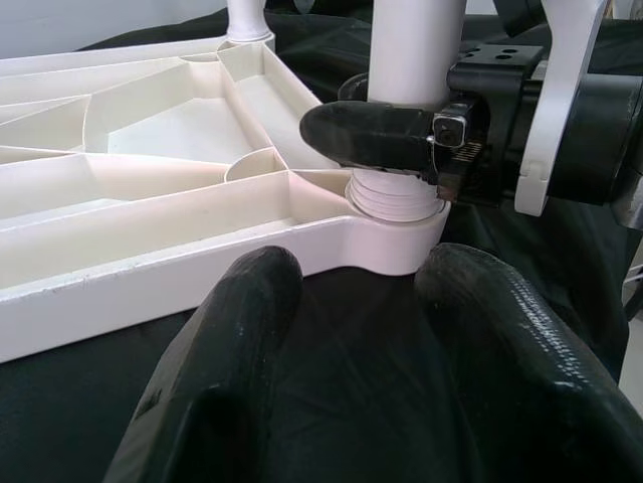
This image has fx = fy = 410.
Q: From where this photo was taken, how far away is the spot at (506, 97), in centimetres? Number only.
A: 5.0
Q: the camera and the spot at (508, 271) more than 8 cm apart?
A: no
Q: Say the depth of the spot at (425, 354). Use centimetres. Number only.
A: 7.8
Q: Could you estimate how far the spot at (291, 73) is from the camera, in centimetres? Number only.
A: 17.3
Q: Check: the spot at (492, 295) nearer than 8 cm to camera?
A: yes
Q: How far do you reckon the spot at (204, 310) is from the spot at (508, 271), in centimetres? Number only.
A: 4.7
